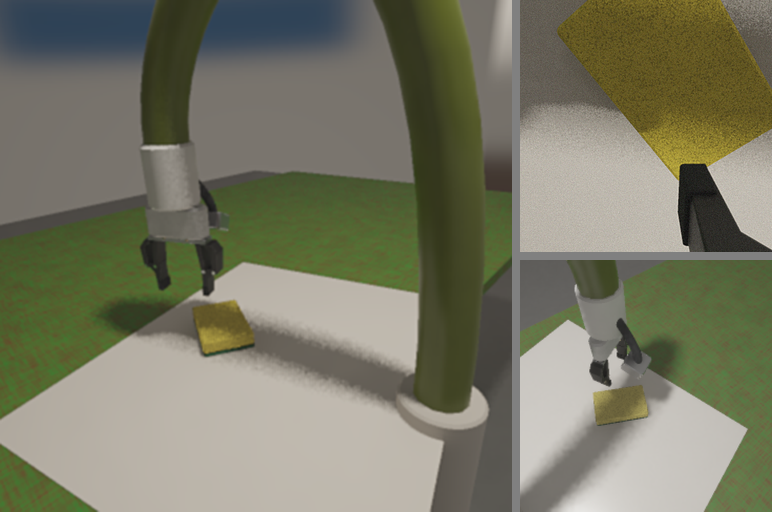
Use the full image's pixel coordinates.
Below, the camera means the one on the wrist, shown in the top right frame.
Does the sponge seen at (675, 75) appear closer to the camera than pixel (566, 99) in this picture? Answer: Yes.
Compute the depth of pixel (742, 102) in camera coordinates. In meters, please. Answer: 0.135
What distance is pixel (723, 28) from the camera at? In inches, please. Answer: 4.8
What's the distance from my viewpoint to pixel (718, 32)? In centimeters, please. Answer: 12.1
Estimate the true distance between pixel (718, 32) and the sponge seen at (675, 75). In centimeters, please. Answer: 2.9
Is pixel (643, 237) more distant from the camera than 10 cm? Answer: Yes.
